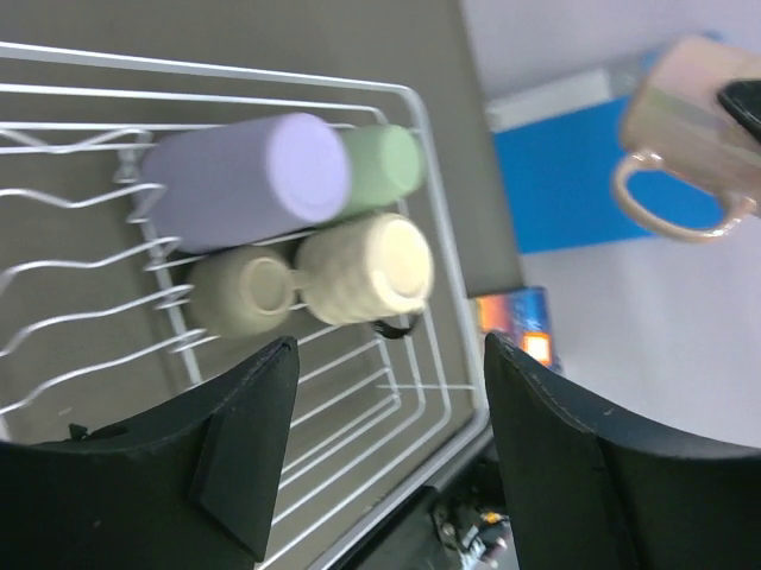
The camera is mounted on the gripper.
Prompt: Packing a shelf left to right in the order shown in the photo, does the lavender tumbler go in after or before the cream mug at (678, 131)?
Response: before

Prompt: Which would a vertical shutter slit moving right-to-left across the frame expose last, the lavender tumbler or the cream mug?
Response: the lavender tumbler

